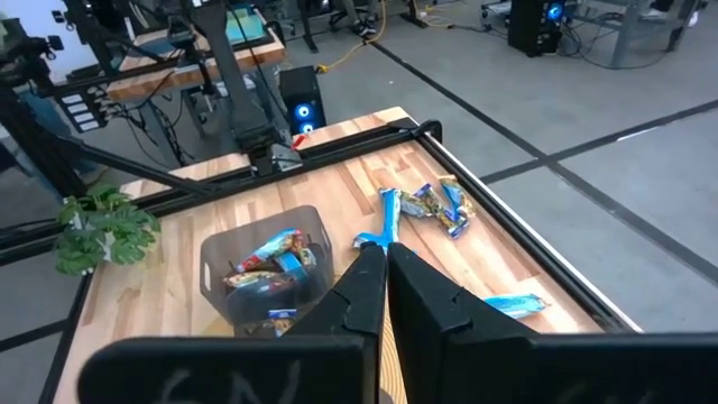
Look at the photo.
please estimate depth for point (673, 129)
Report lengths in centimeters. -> 218.1 centimeters.
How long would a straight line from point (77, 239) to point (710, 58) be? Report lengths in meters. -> 4.019 meters.
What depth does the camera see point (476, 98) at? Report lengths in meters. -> 2.828 meters.
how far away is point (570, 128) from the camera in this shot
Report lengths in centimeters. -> 234.1 centimeters.
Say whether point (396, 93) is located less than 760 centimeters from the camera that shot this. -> Yes.
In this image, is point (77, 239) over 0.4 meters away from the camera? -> Yes.
